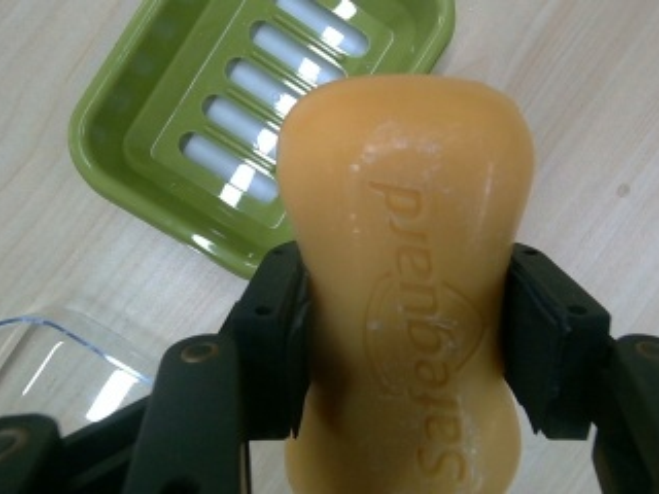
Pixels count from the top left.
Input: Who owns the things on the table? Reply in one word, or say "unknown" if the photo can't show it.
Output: Unknown
Input: Tell me how much more distant pixel (600, 149) is than pixel (478, 390). (in metres)
Output: The range offset of pixel (600, 149) beyond pixel (478, 390) is 0.114 metres.
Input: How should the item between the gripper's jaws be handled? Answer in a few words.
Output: Grip gently but firmly; it may be slippery
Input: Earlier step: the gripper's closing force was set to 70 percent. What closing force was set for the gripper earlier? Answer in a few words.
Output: 70 percent
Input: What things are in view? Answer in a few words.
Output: Orange soap bar, green slotted dish, clear plastic object, black gripper
Input: Camera distance of the dish at (130, 114)? (in metres)
Output: The distance from the camera to the dish at (130, 114) comes out to 0.165 metres.
